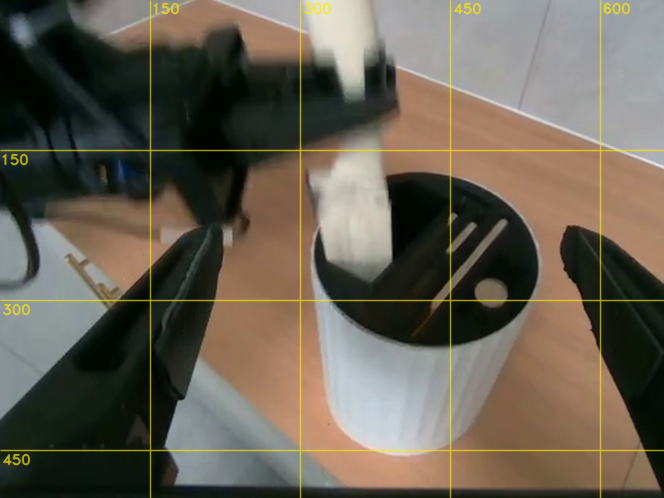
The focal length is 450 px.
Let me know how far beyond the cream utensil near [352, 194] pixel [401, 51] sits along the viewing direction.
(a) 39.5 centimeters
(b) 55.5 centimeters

(b) 55.5 centimeters

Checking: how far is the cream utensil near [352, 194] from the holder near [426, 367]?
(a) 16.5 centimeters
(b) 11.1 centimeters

(b) 11.1 centimeters

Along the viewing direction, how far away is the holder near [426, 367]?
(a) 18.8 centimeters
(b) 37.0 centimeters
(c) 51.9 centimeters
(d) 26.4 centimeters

(d) 26.4 centimeters

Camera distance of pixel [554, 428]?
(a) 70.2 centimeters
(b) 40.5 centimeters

(b) 40.5 centimeters

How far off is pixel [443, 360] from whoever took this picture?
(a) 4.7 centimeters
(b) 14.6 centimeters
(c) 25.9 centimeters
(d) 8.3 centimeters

(c) 25.9 centimeters

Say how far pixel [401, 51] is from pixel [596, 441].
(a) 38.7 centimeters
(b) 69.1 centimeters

(b) 69.1 centimeters

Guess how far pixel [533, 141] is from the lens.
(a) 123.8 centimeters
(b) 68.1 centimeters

(b) 68.1 centimeters

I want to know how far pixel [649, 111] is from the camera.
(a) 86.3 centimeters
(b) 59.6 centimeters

(b) 59.6 centimeters

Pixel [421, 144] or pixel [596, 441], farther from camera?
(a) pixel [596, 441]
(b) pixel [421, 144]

(b) pixel [421, 144]

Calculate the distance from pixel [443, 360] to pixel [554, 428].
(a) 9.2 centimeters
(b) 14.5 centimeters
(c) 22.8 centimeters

(c) 22.8 centimeters

